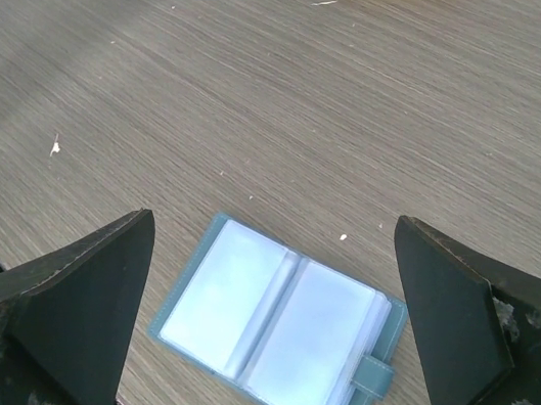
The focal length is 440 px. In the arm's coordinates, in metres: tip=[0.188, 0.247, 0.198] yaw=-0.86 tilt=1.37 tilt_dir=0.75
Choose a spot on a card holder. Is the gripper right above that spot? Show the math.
Card holder: at (277, 323)
Spot straight below the gripper: (317, 315)
Gap right in the picture ≈ -0.027 m
Gap up in the picture ≈ -0.003 m
Picture right, in the arm's axes = (cos(yaw), sin(yaw)) = (cos(-0.86), sin(-0.86)) = (0.652, -0.758)
Picture up, in the arm's axes = (-sin(yaw), cos(yaw)) = (0.758, 0.652)
Move = gap right · picture right + gap up · picture up = -0.027 · (0.652, -0.758) + (-0.003) · (0.758, 0.652) = (-0.020, 0.019) m
Target = tip + move = (0.188, 0.247) + (-0.020, 0.019) = (0.168, 0.266) m
Length of the move = √((-0.020)² + 0.019²) = 0.028 m
Lined up (within 0.02 m)? 0.028 ≥ 0.02, so no
